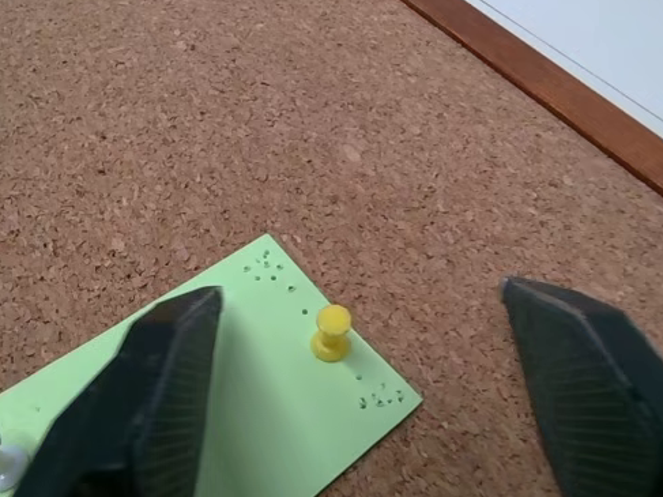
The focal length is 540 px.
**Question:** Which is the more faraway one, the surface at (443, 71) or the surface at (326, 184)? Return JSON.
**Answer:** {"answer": "surface at (443, 71)"}

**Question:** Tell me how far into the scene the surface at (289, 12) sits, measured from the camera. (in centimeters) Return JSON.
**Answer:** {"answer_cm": 17.9}

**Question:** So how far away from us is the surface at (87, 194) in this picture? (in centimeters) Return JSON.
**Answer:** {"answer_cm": 12.7}

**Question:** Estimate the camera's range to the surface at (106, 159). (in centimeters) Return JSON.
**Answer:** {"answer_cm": 13.4}

